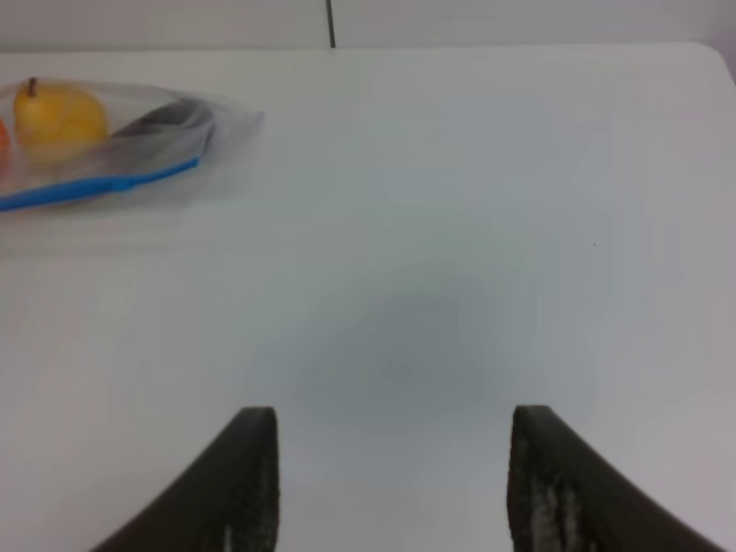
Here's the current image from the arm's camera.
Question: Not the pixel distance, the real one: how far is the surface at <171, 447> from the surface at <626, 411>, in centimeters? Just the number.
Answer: 26

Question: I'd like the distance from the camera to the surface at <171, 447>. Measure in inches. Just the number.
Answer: 16

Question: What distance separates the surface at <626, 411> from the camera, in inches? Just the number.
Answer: 16

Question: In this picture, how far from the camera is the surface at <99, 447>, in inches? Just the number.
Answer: 4

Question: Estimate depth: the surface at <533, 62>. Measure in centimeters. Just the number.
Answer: 65

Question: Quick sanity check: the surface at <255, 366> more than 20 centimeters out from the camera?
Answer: Yes

